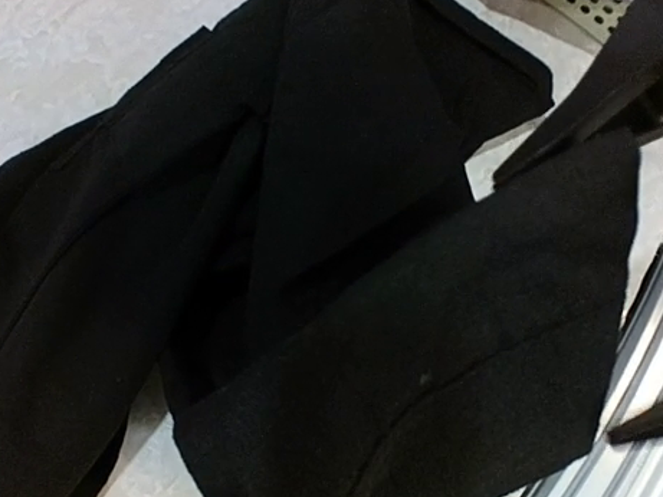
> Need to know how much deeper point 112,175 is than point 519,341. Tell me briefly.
Point 112,175 is farther by 13.0 cm.
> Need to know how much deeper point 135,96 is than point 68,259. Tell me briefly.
Point 135,96 is farther by 5.4 cm.
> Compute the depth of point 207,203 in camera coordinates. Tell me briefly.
Depth: 22.5 cm.
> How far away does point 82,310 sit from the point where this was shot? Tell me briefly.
Depth: 20.8 cm.
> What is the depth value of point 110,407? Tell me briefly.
Around 20.7 cm.
